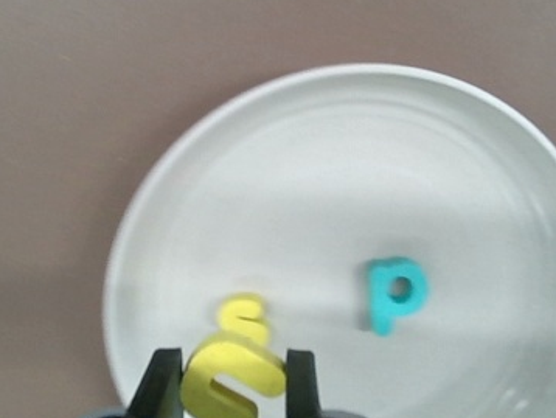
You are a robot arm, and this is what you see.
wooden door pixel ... No wooden door in view.
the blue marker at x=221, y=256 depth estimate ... Not visible.
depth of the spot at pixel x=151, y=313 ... 24.9 cm.
